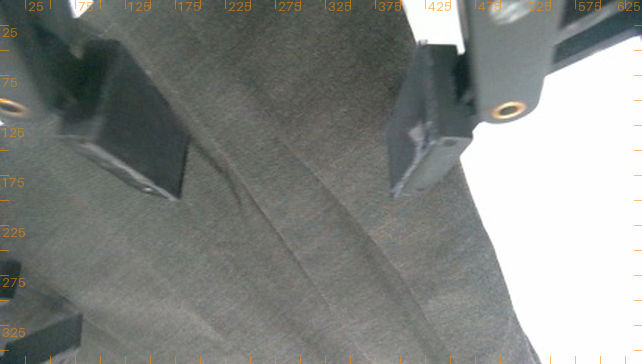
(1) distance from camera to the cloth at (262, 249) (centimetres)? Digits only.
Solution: 16.4
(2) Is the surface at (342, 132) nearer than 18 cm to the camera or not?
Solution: Yes
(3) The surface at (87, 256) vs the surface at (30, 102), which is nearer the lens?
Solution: surface at (30, 102)
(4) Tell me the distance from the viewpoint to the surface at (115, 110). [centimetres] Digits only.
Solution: 7.1
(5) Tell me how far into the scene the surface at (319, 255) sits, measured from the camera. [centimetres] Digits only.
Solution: 16.4
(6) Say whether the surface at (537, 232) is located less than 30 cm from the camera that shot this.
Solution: Yes
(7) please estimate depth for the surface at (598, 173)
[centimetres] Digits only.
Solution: 13.6
